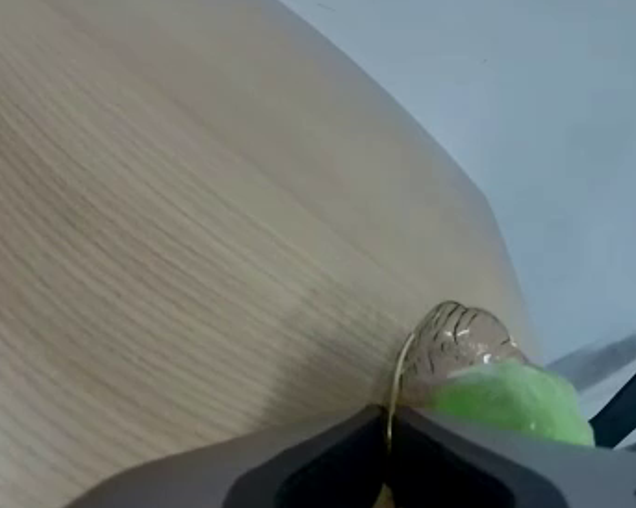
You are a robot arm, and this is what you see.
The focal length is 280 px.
How far off is pixel (184, 149) from whoever took this picture in inches? Round it.
About 7in

Could you tell me how far apart pixel (572, 104) and pixel (201, 243) really are in inches? Round it.
About 36in

quick check: pixel (167, 271) or pixel (416, 206) closer to cam?
Pixel (167, 271)

For this image, determine the depth of pixel (201, 243). Give it in inches. Round it.
About 6in

Distance from camera to pixel (353, 195): does it exceed 13in?
No

How far are pixel (353, 195) and pixel (184, 149) from each other in inches? Round it.
About 6in

